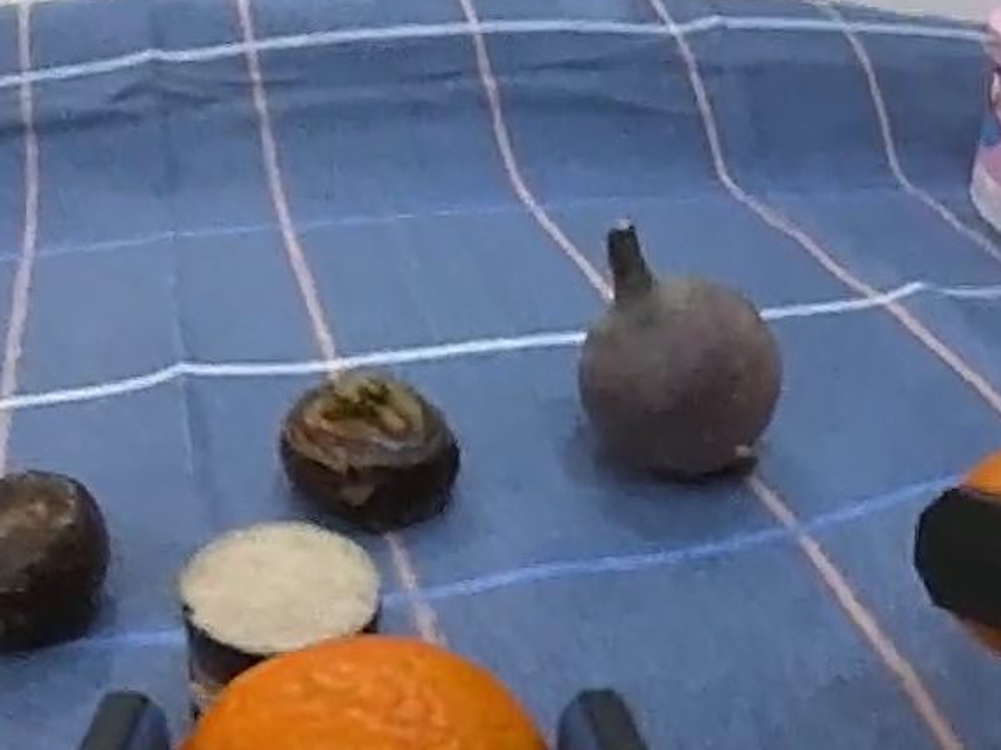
Once the image is turned upside down by a half-turn rotation, is the brown flattened fruit at (370, 452) on the right or left of the purple stemmed fruit at (677, 374)?
[a] right
[b] left
a
If this image were projected onto a thin translucent screen, which side of the dark round fruit at (20, 561) would the purple stemmed fruit at (677, 374) seem to be on, right or left, to someone standing behind the screen?
[a] right
[b] left
b
If the dark round fruit at (20, 561) stays put and the brown flattened fruit at (370, 452) is nudged so they separate, which way is the brown flattened fruit at (370, 452) nudged, right or left, as the camera sees it?
[a] right
[b] left
a
